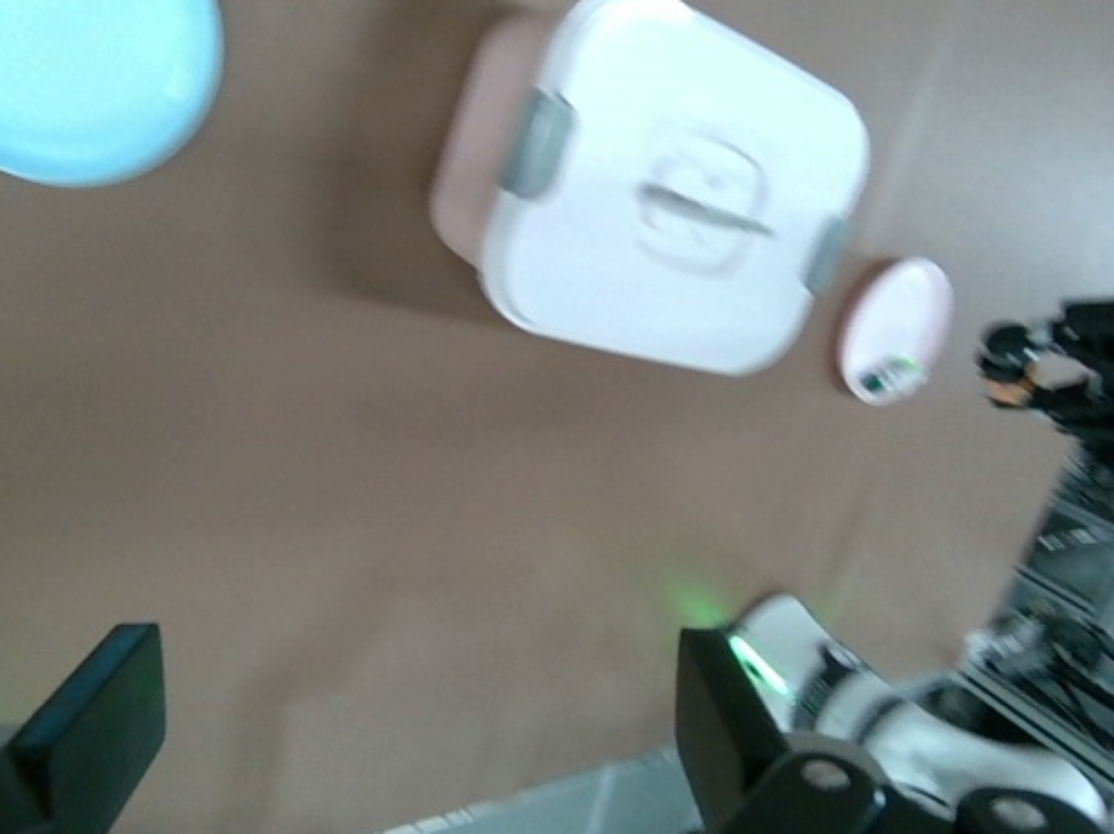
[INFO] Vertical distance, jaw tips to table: 50.8 cm
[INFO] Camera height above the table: 62.1 cm
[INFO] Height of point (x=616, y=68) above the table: 15.4 cm
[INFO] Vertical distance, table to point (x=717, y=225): 15.2 cm
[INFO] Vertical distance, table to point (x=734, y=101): 15.4 cm
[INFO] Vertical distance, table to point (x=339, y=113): 0.0 cm
